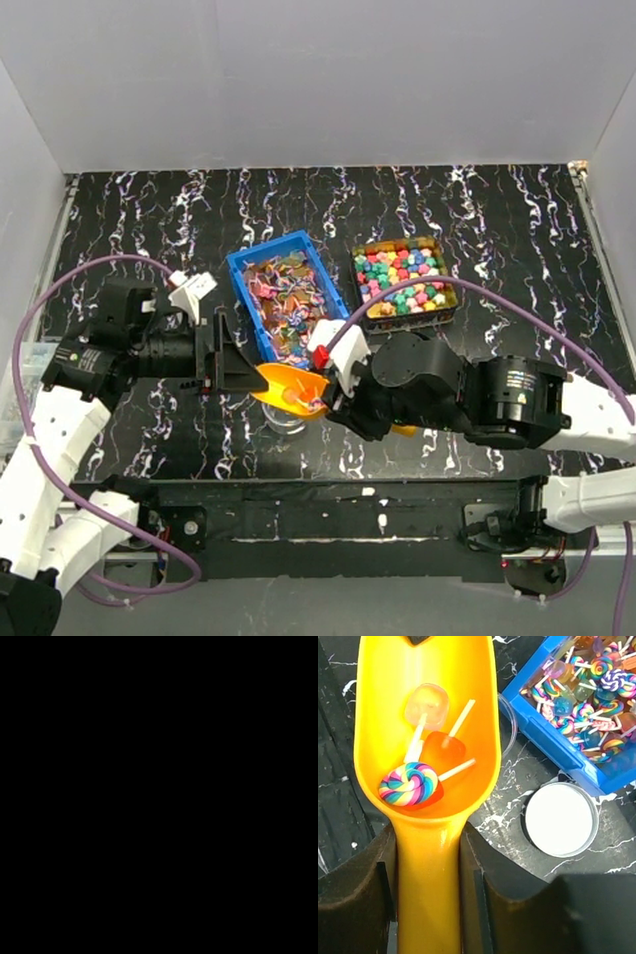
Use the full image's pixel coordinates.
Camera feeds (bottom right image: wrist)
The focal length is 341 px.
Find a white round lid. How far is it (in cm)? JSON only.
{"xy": [561, 821], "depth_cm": 39.3}
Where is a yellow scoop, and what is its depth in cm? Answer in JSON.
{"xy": [446, 648], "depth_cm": 16.5}
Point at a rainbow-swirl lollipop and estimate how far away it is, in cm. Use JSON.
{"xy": [409, 786], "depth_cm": 13.1}
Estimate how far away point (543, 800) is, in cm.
39.5
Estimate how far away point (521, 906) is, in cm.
4.5
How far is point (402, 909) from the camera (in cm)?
12.0
